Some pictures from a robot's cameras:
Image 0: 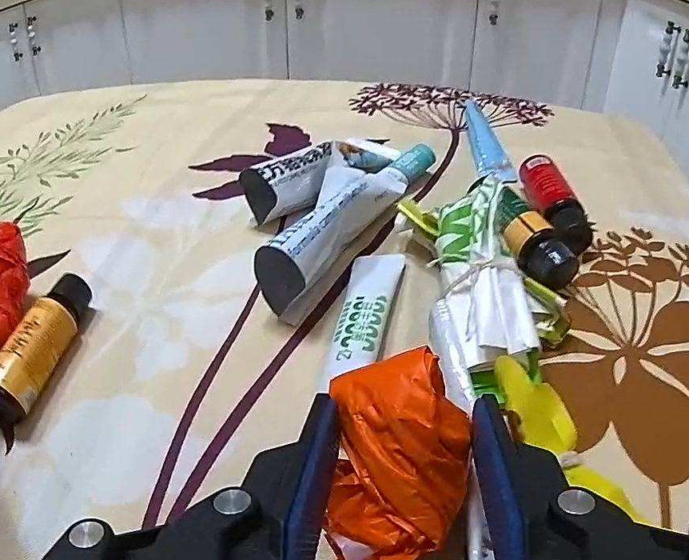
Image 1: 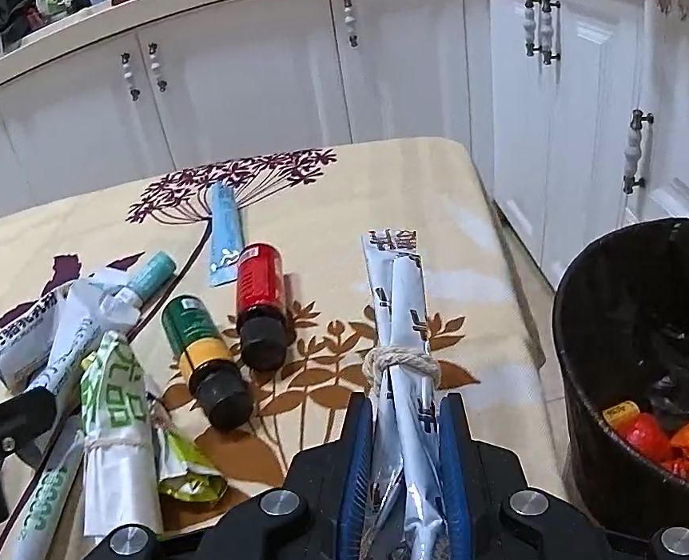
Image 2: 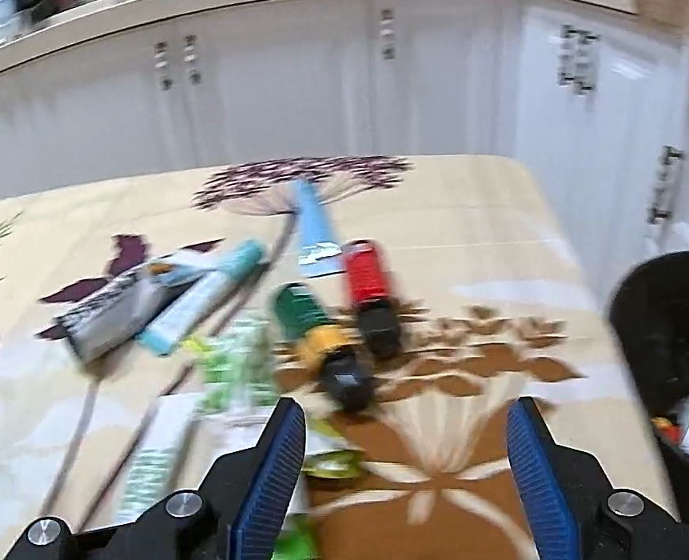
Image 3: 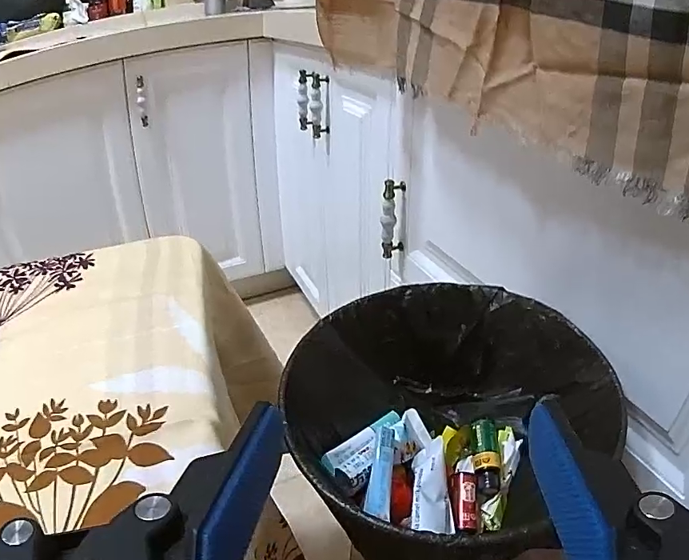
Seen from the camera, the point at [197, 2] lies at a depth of 138.6 cm.
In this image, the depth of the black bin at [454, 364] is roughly 49.5 cm.
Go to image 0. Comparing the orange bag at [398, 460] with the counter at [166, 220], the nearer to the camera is the orange bag.
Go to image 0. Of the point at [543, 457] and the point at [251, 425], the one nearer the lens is the point at [543, 457].
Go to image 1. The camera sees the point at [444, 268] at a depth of 24.0 cm.
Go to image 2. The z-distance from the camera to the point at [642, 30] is 55.5 cm.
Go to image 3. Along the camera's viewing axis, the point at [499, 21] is 33.5 cm out.
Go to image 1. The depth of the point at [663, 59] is 44.9 cm.
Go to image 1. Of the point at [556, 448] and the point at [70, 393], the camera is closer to the point at [556, 448].
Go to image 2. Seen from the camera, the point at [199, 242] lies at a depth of 32.9 cm.
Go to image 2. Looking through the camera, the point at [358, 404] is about 19.6 cm away.
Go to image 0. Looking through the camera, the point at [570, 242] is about 22.1 cm away.
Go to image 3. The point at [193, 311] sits 32.8 cm from the camera.
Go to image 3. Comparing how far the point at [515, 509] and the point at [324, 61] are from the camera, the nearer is the point at [515, 509].
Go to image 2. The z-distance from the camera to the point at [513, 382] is 20.0 cm.
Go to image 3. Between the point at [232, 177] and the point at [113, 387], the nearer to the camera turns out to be the point at [113, 387].
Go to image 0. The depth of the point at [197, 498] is 14.4 cm.
